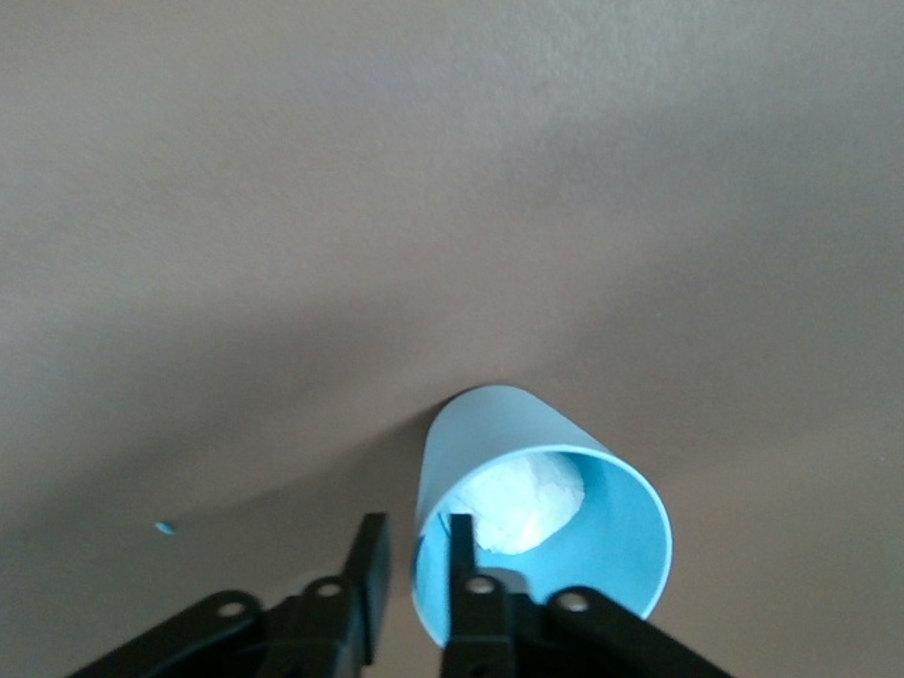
Question: How far forward is the sky-blue cup, measured from the fingertips along where the gripper points (millimetres)? Format: JSON
Answer: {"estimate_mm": 15}

Question: Would the tool's pointing direction hit within 40 millimeters of the sky-blue cup? Format: JSON
Answer: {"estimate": false}

